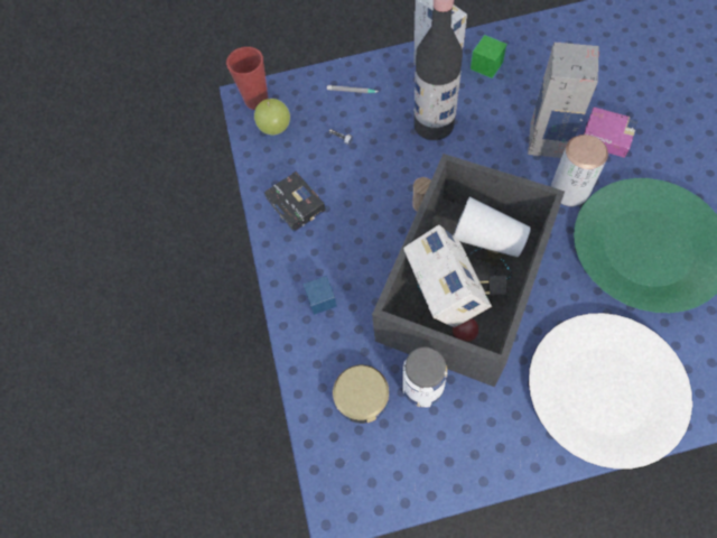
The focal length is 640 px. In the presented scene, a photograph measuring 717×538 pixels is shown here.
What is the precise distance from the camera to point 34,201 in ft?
6.81

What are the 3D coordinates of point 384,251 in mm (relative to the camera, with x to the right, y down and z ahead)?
(45, -30, 1106)

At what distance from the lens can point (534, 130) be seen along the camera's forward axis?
1.11 meters

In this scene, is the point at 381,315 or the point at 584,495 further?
the point at 584,495

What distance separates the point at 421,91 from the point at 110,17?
1.79 metres

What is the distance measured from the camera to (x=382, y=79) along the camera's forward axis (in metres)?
1.27

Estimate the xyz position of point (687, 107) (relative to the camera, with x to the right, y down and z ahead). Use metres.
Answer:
(0.612, -0.301, 1.197)

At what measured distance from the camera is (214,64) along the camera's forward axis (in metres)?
2.28

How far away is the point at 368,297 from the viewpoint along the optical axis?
1071 millimetres

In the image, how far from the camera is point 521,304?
92.3 centimetres

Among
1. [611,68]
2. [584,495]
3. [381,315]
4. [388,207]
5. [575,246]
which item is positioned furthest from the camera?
[584,495]

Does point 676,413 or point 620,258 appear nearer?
point 676,413

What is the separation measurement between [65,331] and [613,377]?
1.53 m

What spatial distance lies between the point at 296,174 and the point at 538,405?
0.56m

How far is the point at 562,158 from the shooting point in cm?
104.9

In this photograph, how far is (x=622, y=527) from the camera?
156.6 centimetres

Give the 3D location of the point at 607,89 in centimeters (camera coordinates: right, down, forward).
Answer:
(47.5, -34.2, 122.6)

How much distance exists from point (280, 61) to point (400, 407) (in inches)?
64.02

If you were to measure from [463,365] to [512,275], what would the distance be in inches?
7.77

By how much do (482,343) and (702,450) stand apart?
38.22 inches

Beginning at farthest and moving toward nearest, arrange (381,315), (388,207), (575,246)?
(388,207) → (575,246) → (381,315)

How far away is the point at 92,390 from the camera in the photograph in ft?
5.88

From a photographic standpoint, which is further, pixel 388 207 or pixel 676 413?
pixel 388 207
